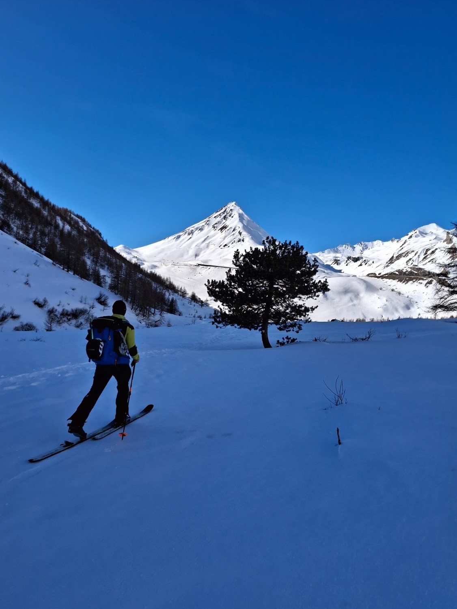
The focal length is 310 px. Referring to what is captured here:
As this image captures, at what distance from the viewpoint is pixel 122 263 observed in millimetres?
52796

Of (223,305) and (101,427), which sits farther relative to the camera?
(223,305)

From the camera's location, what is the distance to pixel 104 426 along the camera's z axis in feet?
15.7

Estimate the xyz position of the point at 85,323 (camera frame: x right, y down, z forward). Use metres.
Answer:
(-12.10, 1.65, 26.06)

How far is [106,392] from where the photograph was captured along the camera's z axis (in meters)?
6.40

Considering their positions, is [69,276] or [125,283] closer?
[69,276]

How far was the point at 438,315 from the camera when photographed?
4391 centimetres

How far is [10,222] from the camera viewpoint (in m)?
37.5

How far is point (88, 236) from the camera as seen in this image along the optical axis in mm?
53086

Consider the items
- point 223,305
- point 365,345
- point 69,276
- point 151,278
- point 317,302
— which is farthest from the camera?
point 317,302

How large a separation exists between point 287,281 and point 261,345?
454 cm

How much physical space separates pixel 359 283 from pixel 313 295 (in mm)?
73848

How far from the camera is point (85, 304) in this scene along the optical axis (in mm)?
28377

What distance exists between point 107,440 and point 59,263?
36.1m

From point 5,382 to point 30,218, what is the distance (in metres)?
42.1

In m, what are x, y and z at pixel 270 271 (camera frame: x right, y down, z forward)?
(1.67, -1.32, 12.39)

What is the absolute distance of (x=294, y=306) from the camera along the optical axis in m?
12.9

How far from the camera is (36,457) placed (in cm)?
368

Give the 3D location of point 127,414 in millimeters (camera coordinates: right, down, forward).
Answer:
(-1508, 1644, 4610)

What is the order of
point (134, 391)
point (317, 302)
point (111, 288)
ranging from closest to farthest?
point (134, 391)
point (111, 288)
point (317, 302)

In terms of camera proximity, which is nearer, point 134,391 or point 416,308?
point 134,391

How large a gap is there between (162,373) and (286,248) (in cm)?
757

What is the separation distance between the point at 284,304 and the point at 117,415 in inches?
378
